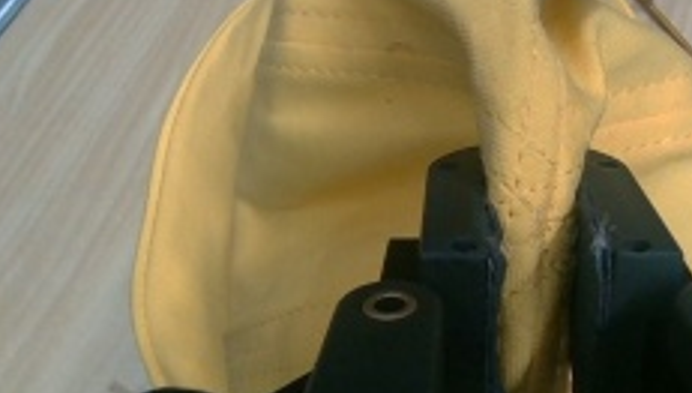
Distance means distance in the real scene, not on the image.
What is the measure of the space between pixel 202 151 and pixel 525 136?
7.12 inches

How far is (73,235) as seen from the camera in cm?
40.4

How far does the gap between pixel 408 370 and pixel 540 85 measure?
47 mm

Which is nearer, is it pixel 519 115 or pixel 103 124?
pixel 519 115

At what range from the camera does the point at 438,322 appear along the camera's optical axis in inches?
2.80

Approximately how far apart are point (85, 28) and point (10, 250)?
0.464ft

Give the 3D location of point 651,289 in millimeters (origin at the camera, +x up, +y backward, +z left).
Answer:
(-11, -75, -37)

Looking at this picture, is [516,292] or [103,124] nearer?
[516,292]

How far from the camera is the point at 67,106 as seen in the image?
1.395 ft

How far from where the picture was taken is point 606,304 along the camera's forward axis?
7.6cm

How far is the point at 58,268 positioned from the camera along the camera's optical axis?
401mm

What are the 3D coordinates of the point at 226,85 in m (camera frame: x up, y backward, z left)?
(0.041, -0.248, 0.042)

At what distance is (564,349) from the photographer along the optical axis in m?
0.09

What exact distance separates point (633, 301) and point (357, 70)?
0.09m

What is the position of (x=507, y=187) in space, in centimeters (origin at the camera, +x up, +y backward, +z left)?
(0.1, -8.9, -2.3)

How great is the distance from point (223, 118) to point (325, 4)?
0.11 meters

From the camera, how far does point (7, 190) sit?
0.42 metres

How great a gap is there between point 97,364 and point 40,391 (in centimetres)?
3.4

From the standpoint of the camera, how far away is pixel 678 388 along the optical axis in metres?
0.07

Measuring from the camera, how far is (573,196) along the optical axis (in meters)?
0.09

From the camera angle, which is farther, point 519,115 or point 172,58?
point 172,58
